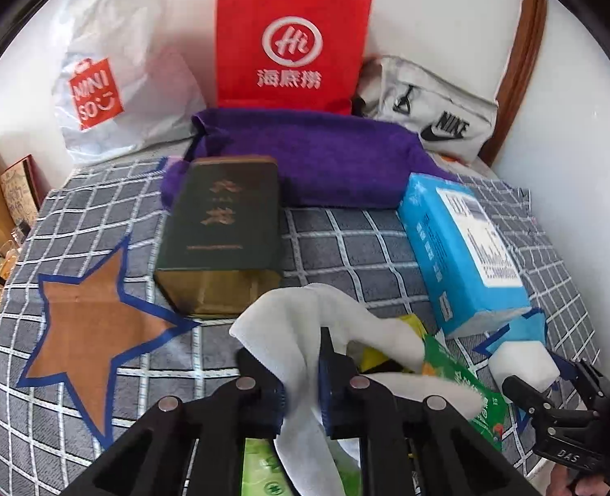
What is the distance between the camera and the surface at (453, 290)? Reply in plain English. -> 6.8 in, roughly.
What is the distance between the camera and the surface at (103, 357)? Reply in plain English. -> 5.1 in, roughly.
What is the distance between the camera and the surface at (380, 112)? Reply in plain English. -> 15.8 in, roughly.
